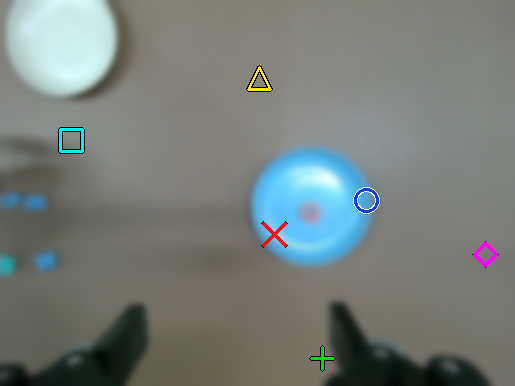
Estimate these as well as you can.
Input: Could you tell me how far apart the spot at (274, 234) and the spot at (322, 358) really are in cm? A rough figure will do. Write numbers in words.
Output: twenty-five centimetres
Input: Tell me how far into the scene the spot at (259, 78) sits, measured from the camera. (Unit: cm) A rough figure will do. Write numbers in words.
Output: fifty-four centimetres
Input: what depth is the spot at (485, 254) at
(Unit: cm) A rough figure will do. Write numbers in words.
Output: fifty-three centimetres
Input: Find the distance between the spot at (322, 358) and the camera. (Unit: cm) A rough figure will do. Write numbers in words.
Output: fifty-six centimetres
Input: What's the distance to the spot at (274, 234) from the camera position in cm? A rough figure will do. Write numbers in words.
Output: fifty-four centimetres
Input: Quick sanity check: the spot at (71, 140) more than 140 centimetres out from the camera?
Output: no
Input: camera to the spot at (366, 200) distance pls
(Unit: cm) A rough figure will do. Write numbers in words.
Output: fifty-two centimetres
